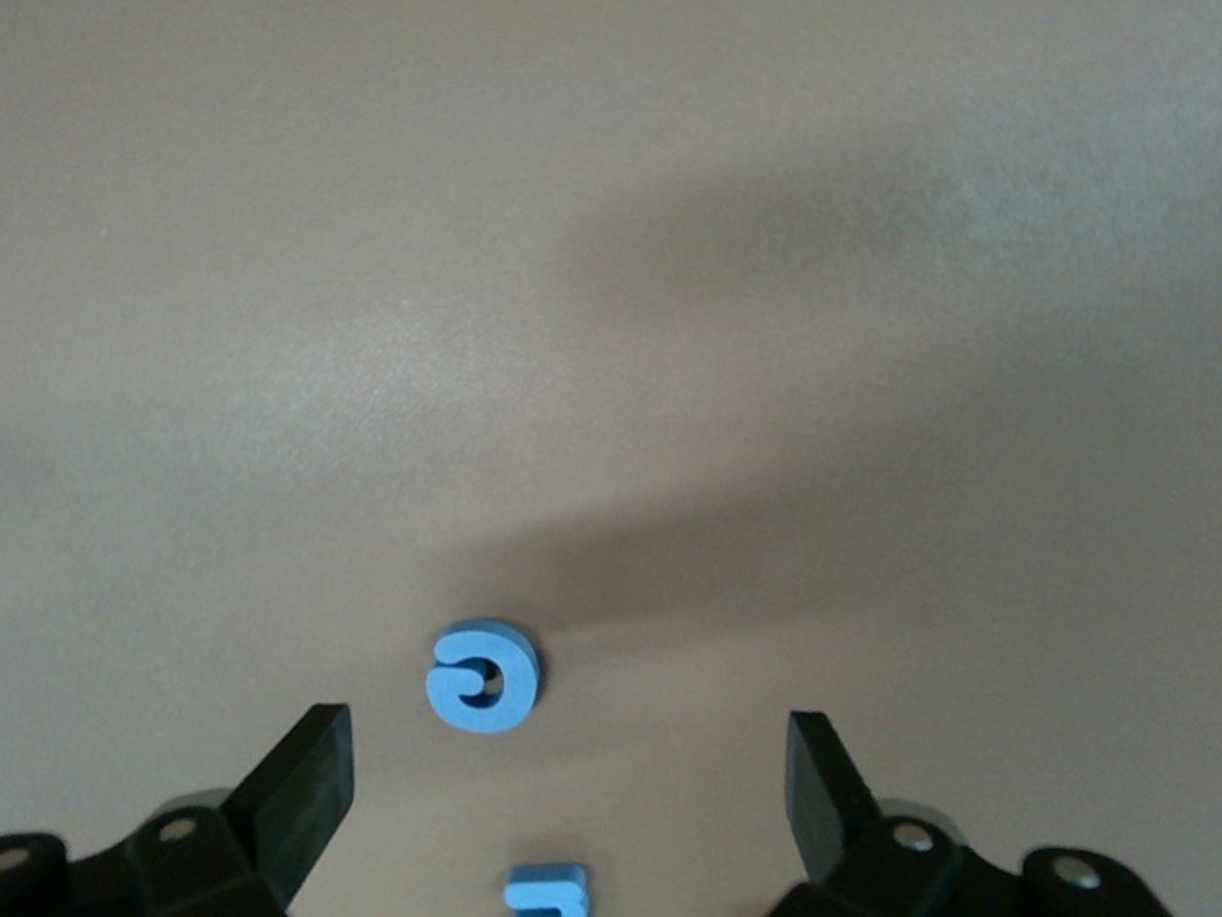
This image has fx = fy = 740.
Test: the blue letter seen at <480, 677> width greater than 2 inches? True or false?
false
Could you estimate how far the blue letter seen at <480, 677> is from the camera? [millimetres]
211
